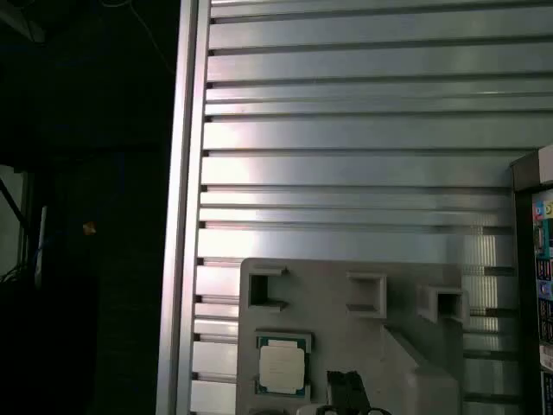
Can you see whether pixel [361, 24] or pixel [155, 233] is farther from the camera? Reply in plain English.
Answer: In terms of distance to the camera, between pixel [361, 24] and pixel [155, 233] the larger belongs to pixel [155, 233].
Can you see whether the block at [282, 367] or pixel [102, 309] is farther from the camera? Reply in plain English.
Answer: In terms of distance to the camera, between the block at [282, 367] and pixel [102, 309] the larger belongs to pixel [102, 309].
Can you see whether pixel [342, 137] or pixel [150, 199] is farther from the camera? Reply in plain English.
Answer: In terms of distance to the camera, between pixel [342, 137] and pixel [150, 199] the larger belongs to pixel [150, 199].
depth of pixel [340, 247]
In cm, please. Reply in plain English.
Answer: The distance from the camera to pixel [340, 247] comes out to 35.1 centimetres.
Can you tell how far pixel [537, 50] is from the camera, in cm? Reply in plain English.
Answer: From where the picture was taken, pixel [537, 50] is about 34.6 centimetres away.
